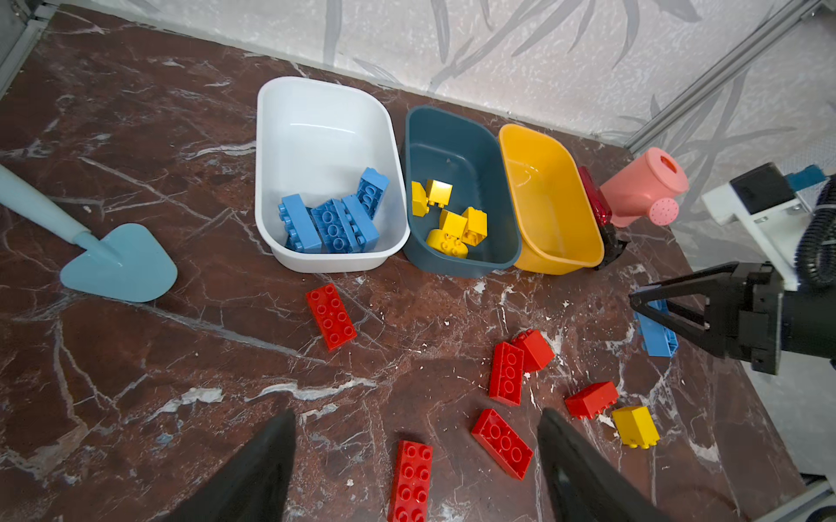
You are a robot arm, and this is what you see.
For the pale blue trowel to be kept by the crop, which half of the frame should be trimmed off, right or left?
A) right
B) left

A) right

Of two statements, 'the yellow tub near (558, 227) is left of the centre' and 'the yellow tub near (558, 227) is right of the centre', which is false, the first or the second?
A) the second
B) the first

B) the first

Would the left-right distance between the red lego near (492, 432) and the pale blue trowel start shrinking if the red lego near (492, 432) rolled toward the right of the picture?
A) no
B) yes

A) no

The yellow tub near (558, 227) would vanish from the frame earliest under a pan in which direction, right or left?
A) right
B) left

B) left

